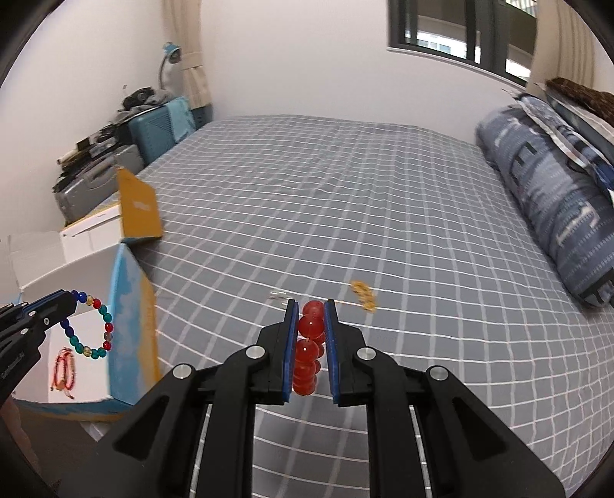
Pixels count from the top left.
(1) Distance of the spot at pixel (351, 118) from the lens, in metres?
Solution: 0.977 metres
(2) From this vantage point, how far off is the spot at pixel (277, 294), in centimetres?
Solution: 35.6 centimetres
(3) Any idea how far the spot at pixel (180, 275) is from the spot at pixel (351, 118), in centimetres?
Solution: 98.7 centimetres
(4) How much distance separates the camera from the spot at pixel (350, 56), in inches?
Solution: 30.5 inches
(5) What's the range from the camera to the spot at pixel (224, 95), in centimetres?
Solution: 103.7 centimetres
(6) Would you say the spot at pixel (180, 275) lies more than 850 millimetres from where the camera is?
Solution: no
